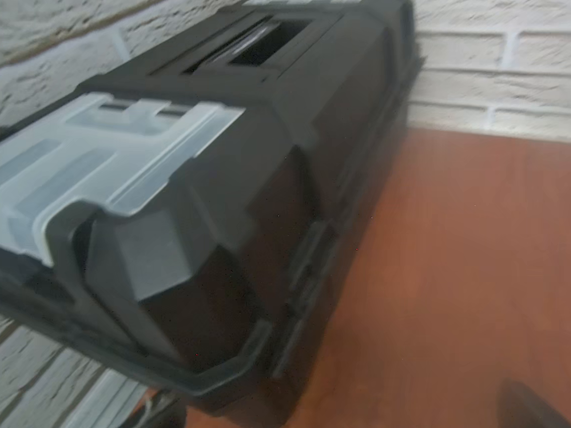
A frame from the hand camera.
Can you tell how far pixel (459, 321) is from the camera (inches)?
10.5 inches
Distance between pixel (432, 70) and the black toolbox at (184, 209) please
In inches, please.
17.3 inches
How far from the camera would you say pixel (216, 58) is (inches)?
11.2 inches
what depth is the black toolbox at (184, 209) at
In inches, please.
6.0 inches
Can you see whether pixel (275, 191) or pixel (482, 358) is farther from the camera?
Pixel (482, 358)
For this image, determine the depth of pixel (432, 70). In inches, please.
17.8 inches
